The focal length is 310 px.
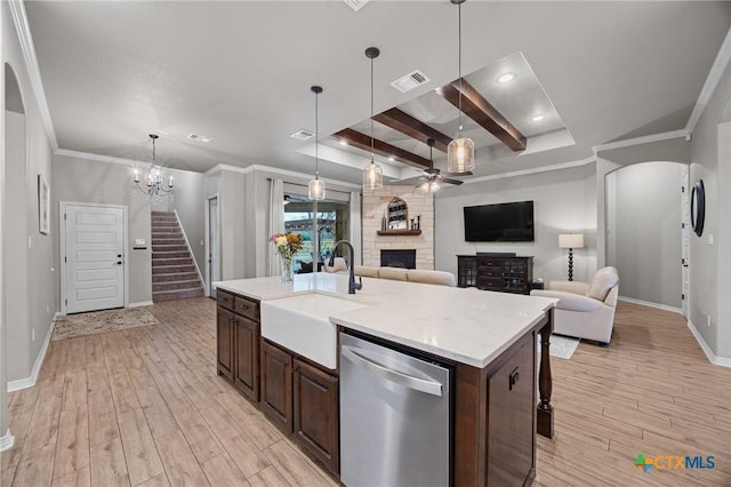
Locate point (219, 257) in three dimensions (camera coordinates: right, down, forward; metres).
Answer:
(-3.07, 0.30, 6.48)

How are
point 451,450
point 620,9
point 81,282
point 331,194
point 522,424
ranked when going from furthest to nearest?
point 331,194 → point 81,282 → point 620,9 → point 522,424 → point 451,450

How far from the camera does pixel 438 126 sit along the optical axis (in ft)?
15.7

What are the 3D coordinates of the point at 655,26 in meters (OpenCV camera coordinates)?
(2.12, -1.58, 2.25)

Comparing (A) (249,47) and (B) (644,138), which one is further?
(B) (644,138)

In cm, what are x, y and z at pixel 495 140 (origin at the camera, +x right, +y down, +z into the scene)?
(234, -187, 556)

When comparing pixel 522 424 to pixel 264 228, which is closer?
pixel 522 424

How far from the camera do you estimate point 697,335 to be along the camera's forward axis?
12.7 ft

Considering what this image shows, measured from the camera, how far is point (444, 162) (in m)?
6.89

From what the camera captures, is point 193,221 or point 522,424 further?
point 193,221

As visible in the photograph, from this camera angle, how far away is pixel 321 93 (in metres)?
3.24

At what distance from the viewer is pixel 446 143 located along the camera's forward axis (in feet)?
17.0

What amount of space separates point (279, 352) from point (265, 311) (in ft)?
1.01

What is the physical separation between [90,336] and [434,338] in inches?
201

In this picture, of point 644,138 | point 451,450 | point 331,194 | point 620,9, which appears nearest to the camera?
point 451,450

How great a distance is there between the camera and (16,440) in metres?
2.06

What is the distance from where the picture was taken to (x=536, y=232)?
6473 millimetres

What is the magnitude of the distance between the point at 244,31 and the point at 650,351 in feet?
17.0

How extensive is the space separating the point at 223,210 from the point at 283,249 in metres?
4.06

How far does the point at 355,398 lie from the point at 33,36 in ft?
11.5

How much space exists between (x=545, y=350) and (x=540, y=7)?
88.8 inches

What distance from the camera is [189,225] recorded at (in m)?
8.93

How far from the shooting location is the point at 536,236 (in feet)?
21.2
